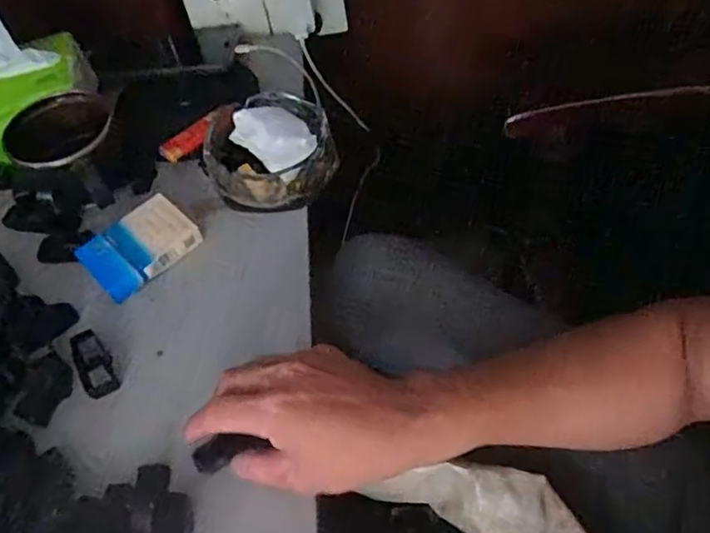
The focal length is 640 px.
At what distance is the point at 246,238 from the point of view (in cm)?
54.7

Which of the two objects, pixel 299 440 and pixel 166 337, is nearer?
pixel 299 440

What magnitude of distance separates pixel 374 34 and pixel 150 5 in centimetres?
25.2

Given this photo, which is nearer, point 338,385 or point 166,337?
point 338,385

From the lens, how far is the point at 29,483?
1.365 ft

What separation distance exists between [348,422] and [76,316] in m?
0.270

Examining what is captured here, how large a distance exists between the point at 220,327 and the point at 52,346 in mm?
129

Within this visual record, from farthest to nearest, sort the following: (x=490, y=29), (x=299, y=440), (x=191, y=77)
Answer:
1. (x=490, y=29)
2. (x=191, y=77)
3. (x=299, y=440)

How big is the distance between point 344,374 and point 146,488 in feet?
0.490

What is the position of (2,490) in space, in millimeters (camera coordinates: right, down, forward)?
(-227, 144, 409)

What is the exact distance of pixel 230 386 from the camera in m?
0.404

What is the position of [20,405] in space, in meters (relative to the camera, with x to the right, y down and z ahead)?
(-0.238, 0.099, 0.452)

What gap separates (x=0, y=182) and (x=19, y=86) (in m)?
0.094

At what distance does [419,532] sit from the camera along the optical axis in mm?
475

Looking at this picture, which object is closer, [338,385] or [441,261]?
[338,385]

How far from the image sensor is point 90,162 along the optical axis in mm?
540

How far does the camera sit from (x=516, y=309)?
552 millimetres

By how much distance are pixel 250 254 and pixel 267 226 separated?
2.8 cm

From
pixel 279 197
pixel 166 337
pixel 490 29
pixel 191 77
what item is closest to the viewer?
pixel 166 337

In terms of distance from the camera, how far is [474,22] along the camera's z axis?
2.368ft

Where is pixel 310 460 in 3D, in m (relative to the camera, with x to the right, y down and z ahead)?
(-0.027, 0.115, 0.377)

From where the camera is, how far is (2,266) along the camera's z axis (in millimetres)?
541

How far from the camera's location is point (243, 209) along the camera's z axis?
556 millimetres
